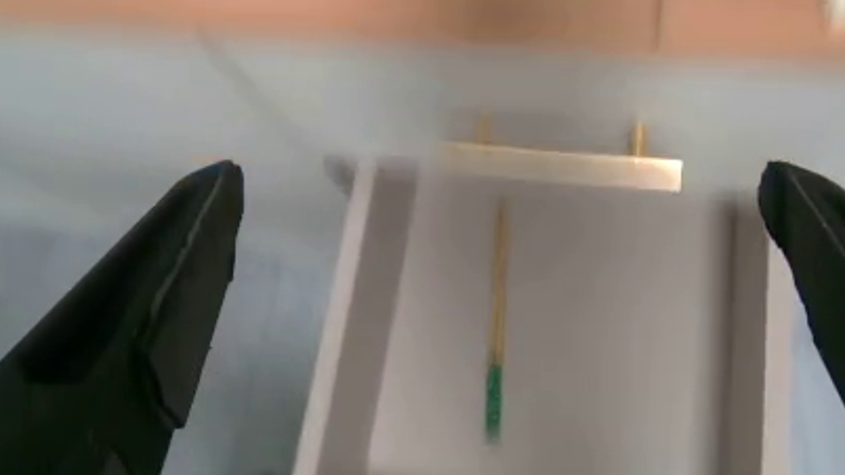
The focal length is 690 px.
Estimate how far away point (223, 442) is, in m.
1.010
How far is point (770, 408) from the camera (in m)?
0.441
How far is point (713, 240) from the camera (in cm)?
59.0
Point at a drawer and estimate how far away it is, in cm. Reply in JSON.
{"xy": [629, 471], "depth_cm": 58.0}
